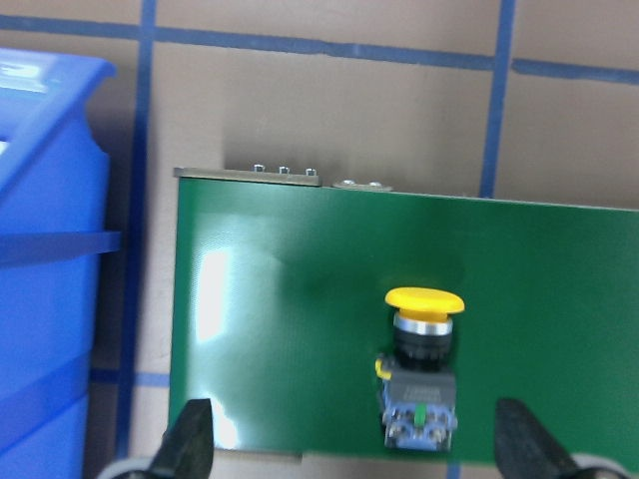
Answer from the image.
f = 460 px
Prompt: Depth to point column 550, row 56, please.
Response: Roughly 31.2 centimetres.

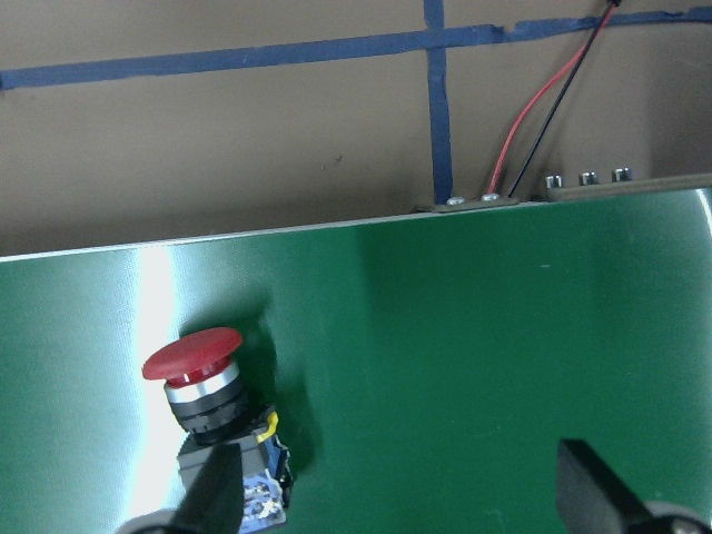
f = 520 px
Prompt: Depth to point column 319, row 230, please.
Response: Roughly 21.2 centimetres.

